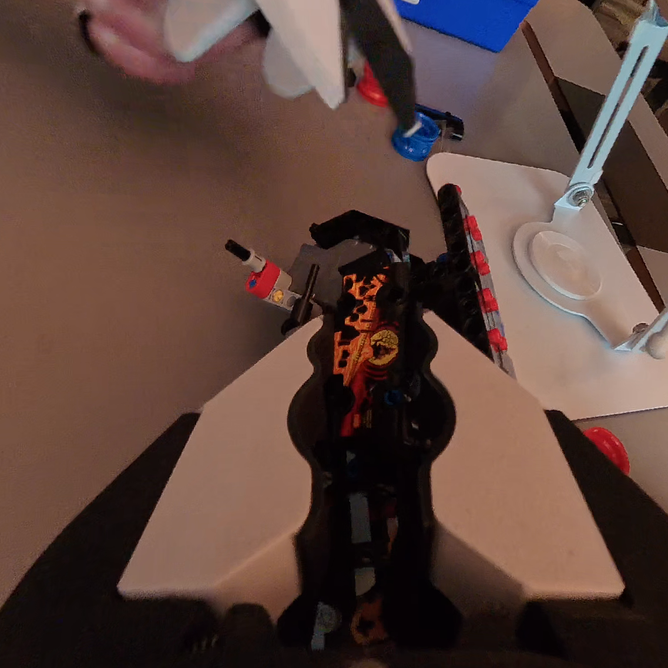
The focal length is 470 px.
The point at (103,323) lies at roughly 220 millimetres from the camera.
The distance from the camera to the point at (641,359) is 314 millimetres.
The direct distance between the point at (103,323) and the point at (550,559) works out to 207 millimetres.
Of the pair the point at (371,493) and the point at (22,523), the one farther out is the point at (22,523).
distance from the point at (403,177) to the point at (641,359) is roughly 213 millimetres
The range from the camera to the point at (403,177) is 347 millimetres.
